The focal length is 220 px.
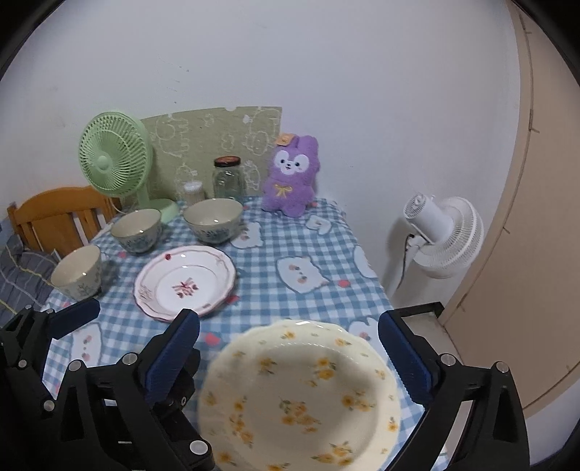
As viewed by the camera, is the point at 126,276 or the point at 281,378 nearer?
the point at 281,378

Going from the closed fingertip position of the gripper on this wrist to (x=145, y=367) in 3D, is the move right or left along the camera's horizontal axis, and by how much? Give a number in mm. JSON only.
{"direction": "left", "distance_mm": 53}

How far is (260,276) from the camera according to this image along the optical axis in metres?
0.392

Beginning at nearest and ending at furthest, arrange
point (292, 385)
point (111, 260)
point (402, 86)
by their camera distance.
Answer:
point (292, 385), point (111, 260), point (402, 86)

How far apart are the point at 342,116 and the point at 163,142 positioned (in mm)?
527

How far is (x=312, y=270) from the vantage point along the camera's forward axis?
415mm

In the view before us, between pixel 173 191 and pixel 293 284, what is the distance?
0.508 metres

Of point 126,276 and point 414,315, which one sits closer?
point 126,276

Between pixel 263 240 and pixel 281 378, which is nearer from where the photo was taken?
pixel 281 378

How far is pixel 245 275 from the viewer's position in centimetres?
39.2

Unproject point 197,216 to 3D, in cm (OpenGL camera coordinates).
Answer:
(-19.9, 7.3, -46.0)

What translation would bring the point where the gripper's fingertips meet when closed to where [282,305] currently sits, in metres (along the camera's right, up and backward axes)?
(-0.009, -0.051, -0.210)

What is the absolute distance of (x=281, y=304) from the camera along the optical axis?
341 millimetres

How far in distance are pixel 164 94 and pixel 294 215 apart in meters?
0.523

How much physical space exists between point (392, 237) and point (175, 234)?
0.752 metres

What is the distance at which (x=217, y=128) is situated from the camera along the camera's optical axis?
536mm

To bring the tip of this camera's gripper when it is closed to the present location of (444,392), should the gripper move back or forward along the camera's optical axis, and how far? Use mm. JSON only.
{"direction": "back", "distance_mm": 82}

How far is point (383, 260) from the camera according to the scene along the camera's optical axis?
0.878m

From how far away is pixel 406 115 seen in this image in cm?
53.8

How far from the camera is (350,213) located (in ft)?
2.414

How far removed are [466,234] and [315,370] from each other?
1.900 feet

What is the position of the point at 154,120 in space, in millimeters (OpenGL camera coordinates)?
(-387, 376, -484)

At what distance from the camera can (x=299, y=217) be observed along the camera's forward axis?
57.8cm

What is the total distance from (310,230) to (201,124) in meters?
0.426

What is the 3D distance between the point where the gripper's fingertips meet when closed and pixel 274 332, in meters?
0.140

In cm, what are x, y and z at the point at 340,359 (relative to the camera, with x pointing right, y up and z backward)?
(6.0, -12.7, -23.1)

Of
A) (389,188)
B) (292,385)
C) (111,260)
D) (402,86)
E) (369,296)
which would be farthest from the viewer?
(389,188)
